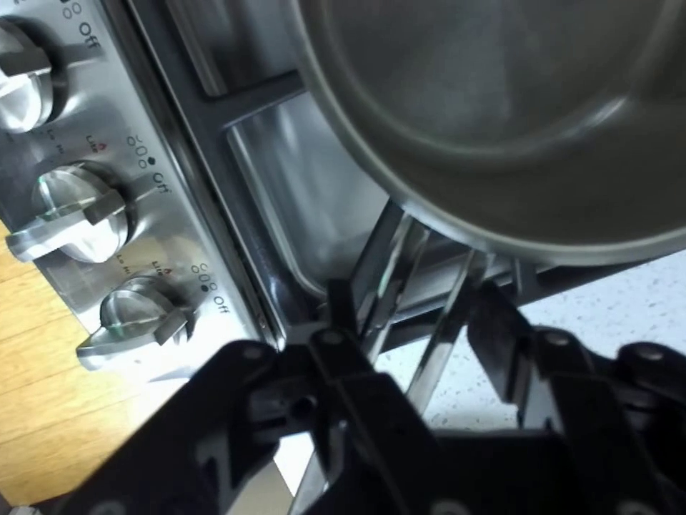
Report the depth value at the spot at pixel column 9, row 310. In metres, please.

approx. 1.315 m

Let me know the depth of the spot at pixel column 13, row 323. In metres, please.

approx. 1.331 m

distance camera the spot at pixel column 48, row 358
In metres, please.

approx. 1.375 m

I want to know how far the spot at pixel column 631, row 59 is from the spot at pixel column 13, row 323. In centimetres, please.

approx. 150.1 cm

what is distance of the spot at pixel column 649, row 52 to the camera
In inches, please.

approx. 8.8 in

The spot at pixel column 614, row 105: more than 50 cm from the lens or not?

no

